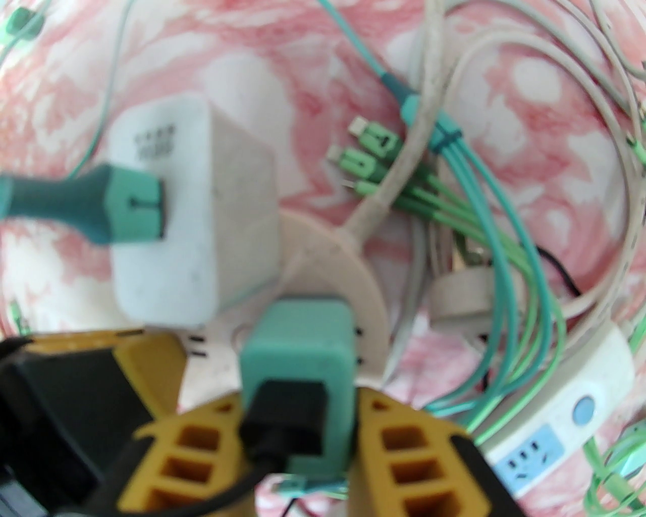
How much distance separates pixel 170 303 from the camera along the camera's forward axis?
0.230 ft

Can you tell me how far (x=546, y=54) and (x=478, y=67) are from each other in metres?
0.044

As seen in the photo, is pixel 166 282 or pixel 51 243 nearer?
pixel 166 282

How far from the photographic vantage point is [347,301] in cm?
10.8

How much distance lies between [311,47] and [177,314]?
0.126m

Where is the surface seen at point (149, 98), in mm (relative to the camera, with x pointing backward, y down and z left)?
(-153, -78, 82)

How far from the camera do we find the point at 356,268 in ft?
0.355

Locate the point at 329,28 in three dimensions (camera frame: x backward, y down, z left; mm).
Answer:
(-130, -100, -12)

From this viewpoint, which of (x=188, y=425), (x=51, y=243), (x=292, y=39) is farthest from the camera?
(x=51, y=243)

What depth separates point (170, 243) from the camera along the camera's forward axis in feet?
0.226

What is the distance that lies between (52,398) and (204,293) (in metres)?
0.063

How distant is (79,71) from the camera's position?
0.166 m

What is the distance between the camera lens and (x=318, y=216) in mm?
139

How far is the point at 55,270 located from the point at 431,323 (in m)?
0.225

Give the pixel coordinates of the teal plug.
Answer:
(298, 329)

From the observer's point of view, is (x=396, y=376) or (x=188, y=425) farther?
(x=396, y=376)

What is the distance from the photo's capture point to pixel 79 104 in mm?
166

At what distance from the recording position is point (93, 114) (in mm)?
164
